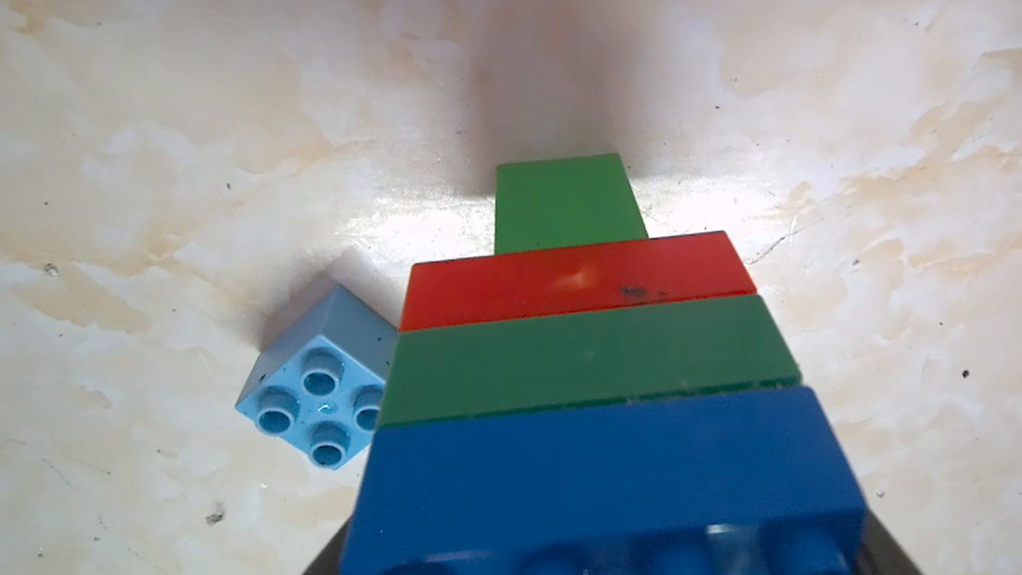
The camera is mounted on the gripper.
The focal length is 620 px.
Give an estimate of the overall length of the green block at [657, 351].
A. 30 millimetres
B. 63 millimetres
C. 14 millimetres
B
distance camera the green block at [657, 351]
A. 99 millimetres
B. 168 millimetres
A
